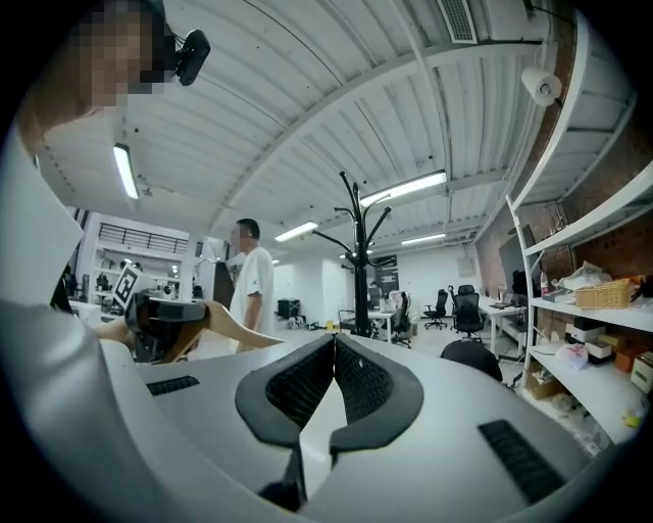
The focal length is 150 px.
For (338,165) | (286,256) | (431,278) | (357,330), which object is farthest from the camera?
(286,256)

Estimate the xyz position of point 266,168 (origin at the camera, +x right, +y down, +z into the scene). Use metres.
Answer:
(-0.775, -1.104, 1.601)

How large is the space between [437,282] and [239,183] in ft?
19.090

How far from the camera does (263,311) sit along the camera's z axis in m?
0.907

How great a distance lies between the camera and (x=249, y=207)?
2.845 metres

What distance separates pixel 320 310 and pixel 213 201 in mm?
3970

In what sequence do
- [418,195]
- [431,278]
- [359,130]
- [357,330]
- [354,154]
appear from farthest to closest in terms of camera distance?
[431,278] > [418,195] > [354,154] > [359,130] > [357,330]

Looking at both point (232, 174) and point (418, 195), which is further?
point (418, 195)

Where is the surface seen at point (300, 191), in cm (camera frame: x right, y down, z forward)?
(-53.3, -117.9, 248.0)

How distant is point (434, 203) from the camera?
2.777 metres

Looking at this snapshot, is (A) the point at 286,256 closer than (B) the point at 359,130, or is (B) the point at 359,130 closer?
(B) the point at 359,130

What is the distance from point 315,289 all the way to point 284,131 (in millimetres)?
4165

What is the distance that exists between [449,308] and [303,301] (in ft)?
15.705

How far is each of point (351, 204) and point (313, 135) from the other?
5.405ft

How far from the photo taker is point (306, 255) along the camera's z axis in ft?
16.760

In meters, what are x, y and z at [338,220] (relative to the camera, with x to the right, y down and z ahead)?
(0.153, -0.922, 3.455)

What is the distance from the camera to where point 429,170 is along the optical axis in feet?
6.125

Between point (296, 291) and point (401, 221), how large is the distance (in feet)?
12.807

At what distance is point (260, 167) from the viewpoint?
1.579 meters

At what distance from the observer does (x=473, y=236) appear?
3.795m

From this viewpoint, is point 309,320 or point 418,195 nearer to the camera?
point 418,195

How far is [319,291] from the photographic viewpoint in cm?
473.0

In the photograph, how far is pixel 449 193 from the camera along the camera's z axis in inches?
70.09
